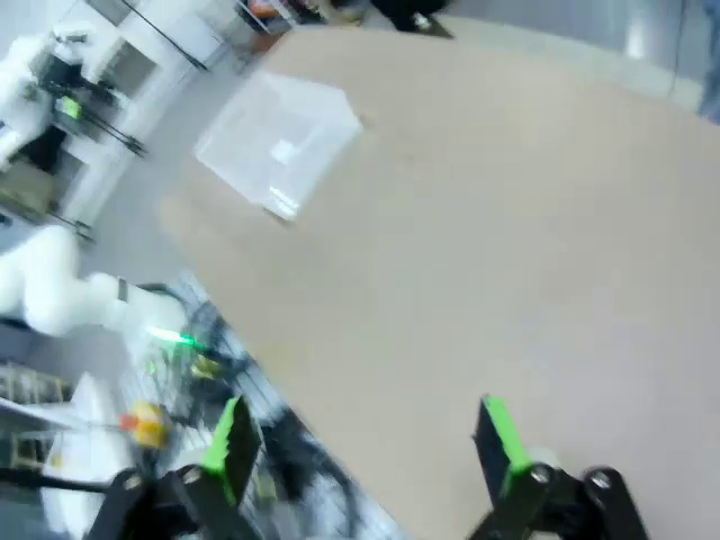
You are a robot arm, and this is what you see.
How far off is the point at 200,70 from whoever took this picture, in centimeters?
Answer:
325.1cm
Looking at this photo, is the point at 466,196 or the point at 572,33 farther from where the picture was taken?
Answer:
the point at 572,33
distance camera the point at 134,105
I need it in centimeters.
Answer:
311.4cm
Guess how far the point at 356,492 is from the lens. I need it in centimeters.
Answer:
57.0cm
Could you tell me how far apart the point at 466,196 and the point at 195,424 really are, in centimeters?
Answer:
70.3cm
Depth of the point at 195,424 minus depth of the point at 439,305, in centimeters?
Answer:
33.9cm
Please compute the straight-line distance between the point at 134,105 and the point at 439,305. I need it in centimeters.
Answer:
383.9cm
